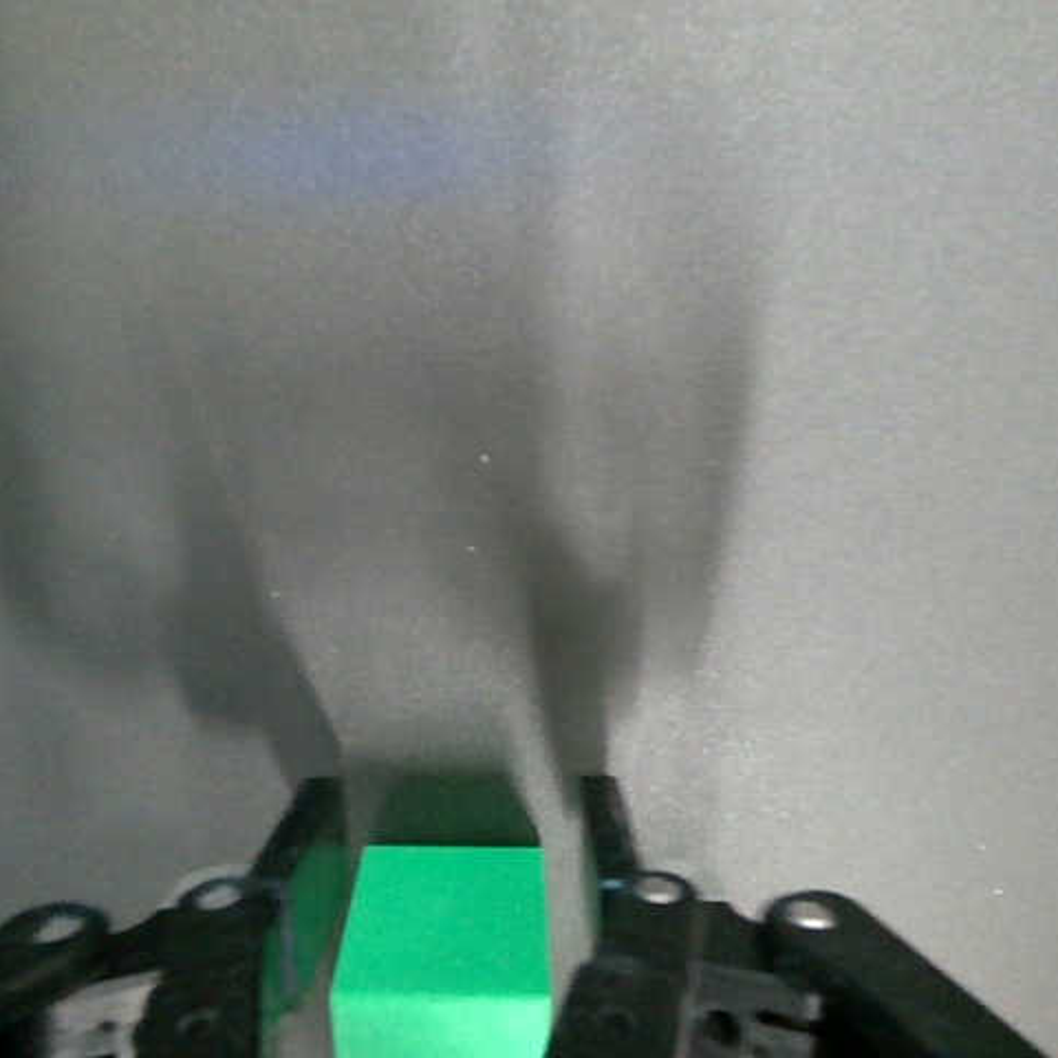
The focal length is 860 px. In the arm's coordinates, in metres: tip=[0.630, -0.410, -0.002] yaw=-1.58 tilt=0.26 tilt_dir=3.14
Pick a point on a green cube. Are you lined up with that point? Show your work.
Green cube: pixel (446, 937)
Spot straight below the gripper: (463, 851)
Error right in the image: about 0.000 m
Error up in the image: about 0.013 m (as if seen from straight overhead; perspective puts the point's pixel below the landing spot)
Image right, in the arm's axes = (cos(yaw), sin(yaw)) = (cos(-1.58), sin(-1.58)) = (-0.009, -1.000)
Image up, in the arm's axes = (-sin(yaw), cos(yaw)) = (1.000, -0.009)
Move = error right * image right + error up * image up = 0.000 * (-0.009, -1.000) + 0.013 * (1.000, -0.009) = (0.013, 0.000) m
New position = tip + move = (0.630, -0.410) + (0.013, 0.000) = (0.643, -0.410) m
Length of the move = sqrt(0.013^2 + 0.000^2) = 0.013 m
Lined up (within 0.02 m)? 0.013 < 0.02, so yes
